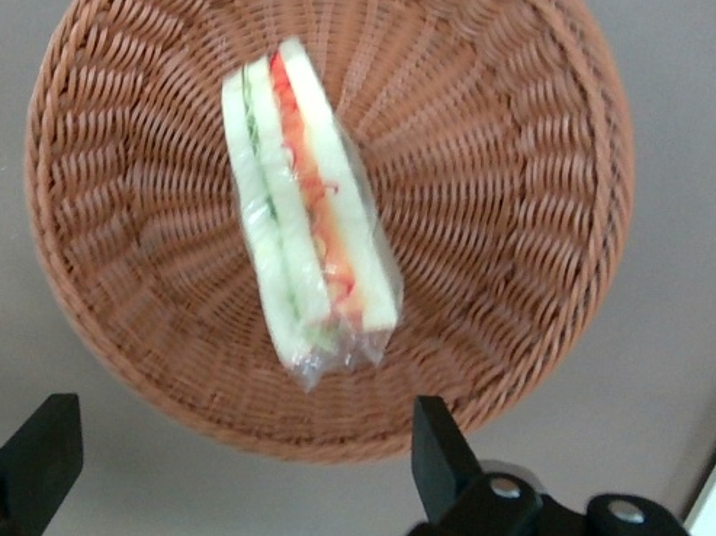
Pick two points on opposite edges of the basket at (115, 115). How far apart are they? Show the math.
True size ≈ 28.6 cm
Edges: (25, 165), (631, 165)
Apparent size = 631 − 25 = 606 px
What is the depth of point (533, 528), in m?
0.096
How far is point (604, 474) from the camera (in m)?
0.355
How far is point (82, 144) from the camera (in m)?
0.294
